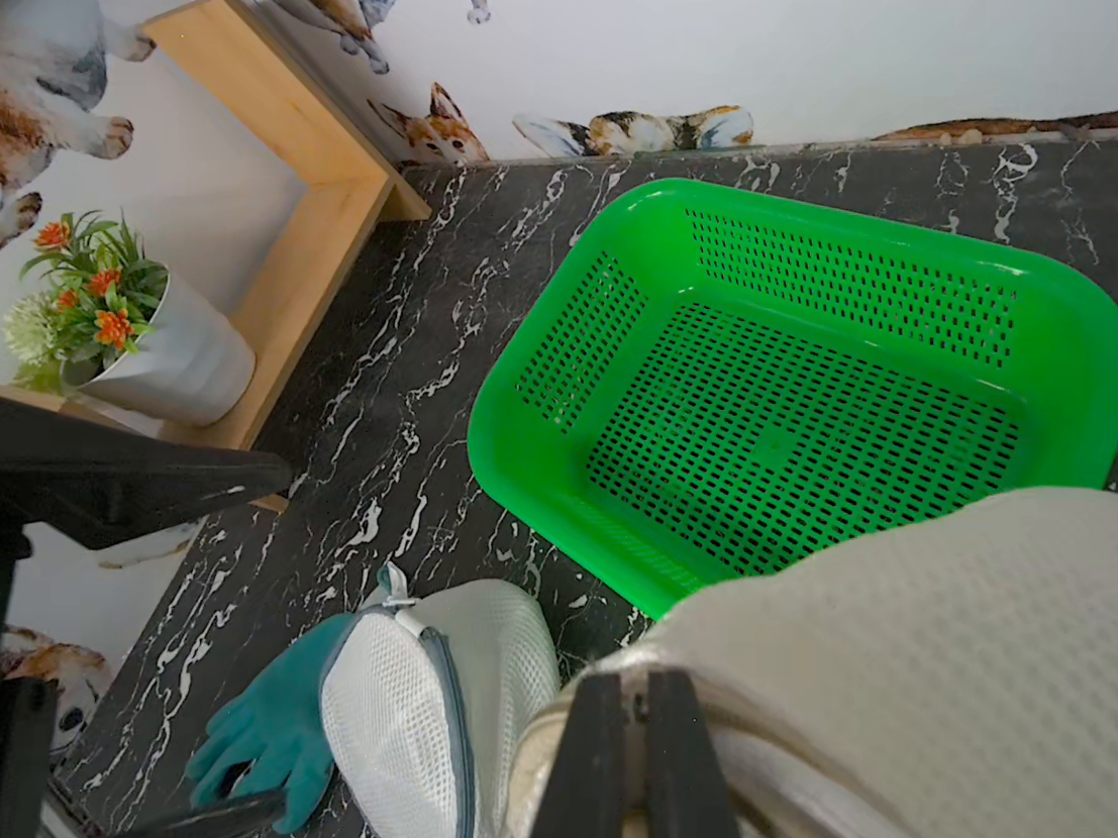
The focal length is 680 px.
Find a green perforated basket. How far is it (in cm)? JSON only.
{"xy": [775, 379], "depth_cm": 52.3}
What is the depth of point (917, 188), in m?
0.564
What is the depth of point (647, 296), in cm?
59.7
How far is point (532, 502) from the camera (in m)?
0.449
